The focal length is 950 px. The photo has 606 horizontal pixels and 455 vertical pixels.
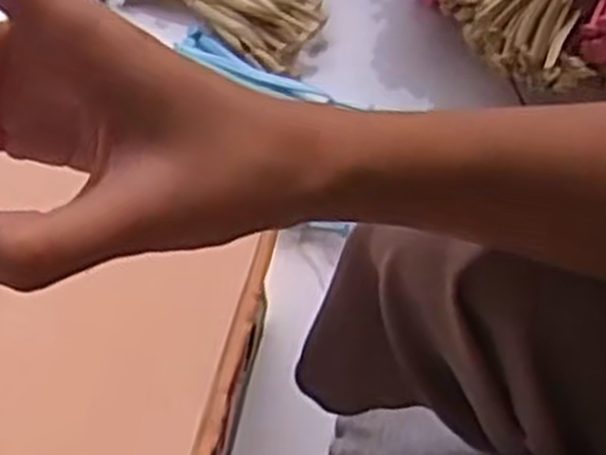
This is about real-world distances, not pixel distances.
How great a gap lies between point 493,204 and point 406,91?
0.675 m

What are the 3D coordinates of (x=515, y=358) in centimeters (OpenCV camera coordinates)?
(8.9, 5.4, 39.7)

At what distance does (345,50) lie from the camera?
101.0 centimetres

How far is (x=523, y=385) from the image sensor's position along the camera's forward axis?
0.406m

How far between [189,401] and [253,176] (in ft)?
0.892

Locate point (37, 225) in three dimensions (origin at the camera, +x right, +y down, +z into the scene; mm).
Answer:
(-59, -1, 216)

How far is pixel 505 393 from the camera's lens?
1.341 feet

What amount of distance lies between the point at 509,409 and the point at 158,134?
0.244 meters

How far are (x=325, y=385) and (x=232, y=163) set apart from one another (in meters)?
0.374

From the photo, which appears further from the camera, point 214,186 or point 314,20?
point 314,20

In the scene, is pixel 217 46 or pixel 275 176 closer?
pixel 275 176

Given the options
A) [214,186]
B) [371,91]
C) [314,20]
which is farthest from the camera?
[371,91]

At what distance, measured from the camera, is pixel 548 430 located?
0.415 m

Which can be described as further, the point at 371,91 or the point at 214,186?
the point at 371,91

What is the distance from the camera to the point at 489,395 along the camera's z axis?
0.412 metres

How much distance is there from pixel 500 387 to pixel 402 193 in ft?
0.505

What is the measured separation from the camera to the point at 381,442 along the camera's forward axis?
2.292ft

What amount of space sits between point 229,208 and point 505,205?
0.356 feet

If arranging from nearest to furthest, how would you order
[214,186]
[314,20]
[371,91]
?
[214,186], [314,20], [371,91]

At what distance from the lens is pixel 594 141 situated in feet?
1.055

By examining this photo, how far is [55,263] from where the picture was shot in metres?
0.215

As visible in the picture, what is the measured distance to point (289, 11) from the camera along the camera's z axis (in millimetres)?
842

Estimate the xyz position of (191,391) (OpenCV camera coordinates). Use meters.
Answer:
(-0.057, 0.083, 0.497)
